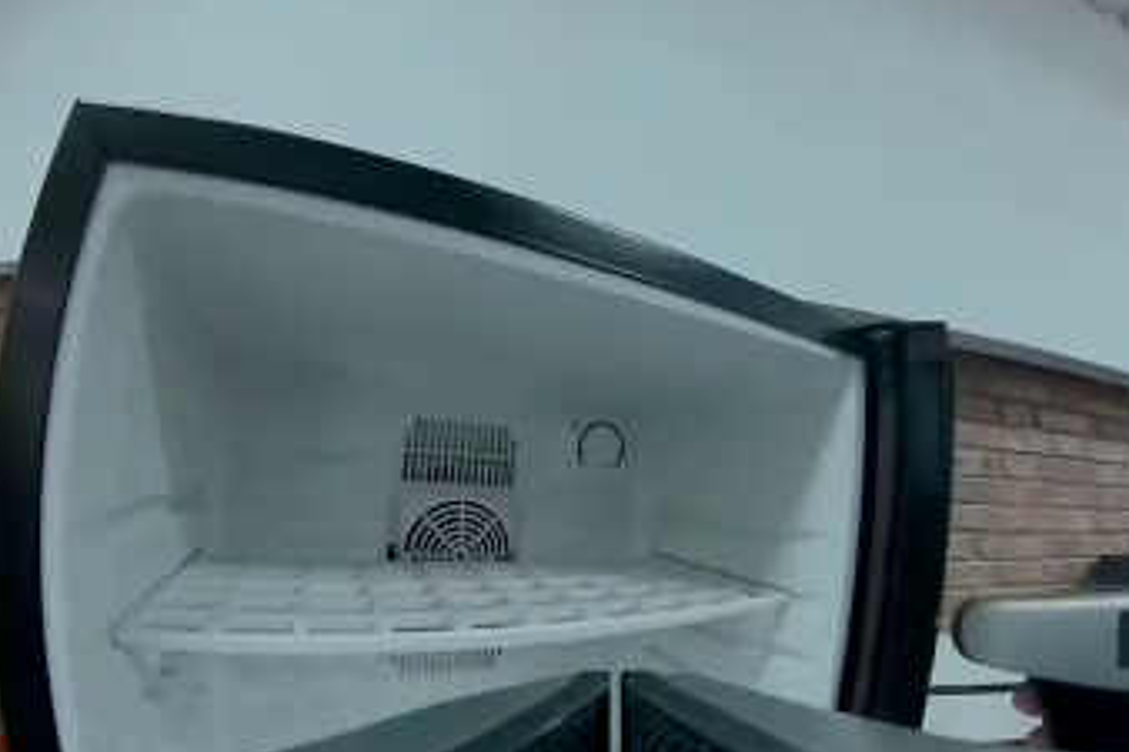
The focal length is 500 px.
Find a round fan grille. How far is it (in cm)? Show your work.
Position in the image: (455, 529)
Opposite edges: (412, 531), (506, 531)
Apparent size = 506 − 412 = 94 px
Physical size ≈ 7.0 cm
Depth = focal length × physical size / apparent size = 500 × 7.0 / 94 = 37.2 cm
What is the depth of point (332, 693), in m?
0.323
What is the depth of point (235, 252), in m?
0.151
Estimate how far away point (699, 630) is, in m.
0.379
